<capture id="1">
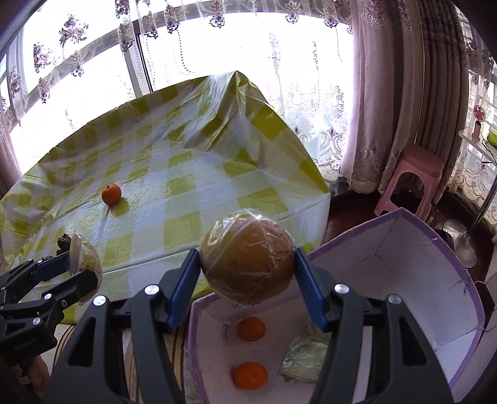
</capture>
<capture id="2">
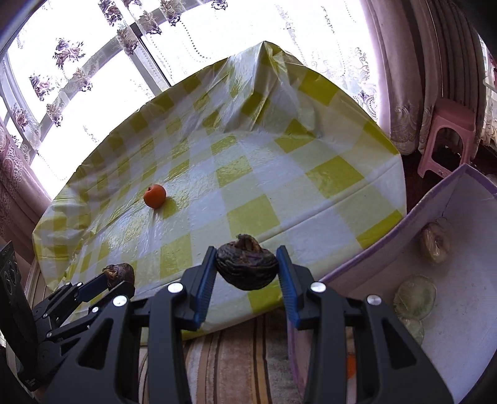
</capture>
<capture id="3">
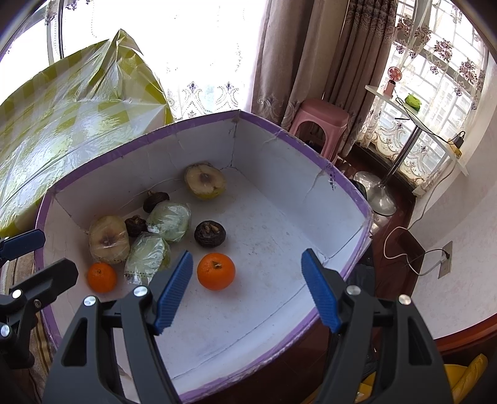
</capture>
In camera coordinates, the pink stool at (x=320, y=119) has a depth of 91.1cm.
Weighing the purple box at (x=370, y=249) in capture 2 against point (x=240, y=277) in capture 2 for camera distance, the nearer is point (x=240, y=277) in capture 2.
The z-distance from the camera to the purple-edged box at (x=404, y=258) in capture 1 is 22.1cm.
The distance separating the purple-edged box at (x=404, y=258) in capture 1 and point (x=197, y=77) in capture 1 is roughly 78.9cm.
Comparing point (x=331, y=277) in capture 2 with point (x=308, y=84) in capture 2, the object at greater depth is point (x=308, y=84) in capture 2.
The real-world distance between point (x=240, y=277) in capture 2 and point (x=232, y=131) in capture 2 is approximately 36.5cm.
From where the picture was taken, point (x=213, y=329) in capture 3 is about 18.5cm away.
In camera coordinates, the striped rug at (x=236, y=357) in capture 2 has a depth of 14.1cm.
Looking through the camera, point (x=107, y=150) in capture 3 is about 17.6cm away.
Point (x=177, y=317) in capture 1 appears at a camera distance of 7.0cm.
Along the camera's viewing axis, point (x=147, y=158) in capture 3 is 22.5cm out.
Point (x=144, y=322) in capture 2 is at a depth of 6.2cm.
